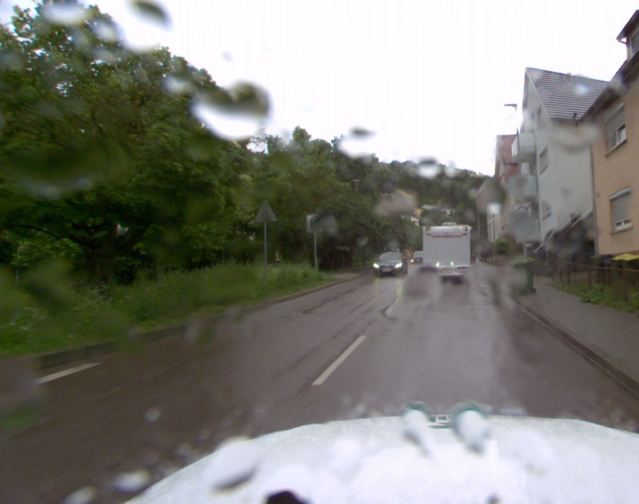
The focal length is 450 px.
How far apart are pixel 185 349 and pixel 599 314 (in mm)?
7530

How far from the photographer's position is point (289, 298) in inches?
599

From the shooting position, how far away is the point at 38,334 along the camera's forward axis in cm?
866

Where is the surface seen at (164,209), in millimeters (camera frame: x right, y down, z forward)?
(-3189, -934, 11221)

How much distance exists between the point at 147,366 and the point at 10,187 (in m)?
4.44

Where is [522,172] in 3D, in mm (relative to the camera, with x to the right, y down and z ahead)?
(14828, -5835, 30604)

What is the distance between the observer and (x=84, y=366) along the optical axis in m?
7.46

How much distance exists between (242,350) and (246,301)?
18.6ft

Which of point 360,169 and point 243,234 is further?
point 360,169

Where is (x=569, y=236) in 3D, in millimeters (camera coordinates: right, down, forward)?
(11409, -665, 18619)

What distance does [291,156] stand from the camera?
36721mm

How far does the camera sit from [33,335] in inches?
340

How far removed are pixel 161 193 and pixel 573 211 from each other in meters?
19.2

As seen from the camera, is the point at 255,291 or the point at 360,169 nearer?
the point at 255,291

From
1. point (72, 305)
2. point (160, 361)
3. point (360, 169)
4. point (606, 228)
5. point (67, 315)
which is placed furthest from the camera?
point (360, 169)

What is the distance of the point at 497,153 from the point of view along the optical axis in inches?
1674

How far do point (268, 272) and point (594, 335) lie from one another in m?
12.2

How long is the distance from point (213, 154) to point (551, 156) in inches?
723

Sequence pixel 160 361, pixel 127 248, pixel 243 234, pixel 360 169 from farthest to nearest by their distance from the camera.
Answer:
pixel 360 169 > pixel 243 234 > pixel 127 248 > pixel 160 361

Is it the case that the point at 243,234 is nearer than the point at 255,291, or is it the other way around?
the point at 255,291

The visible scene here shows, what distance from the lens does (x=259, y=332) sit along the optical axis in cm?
932

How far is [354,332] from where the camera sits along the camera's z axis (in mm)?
8571

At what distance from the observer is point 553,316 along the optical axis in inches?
329
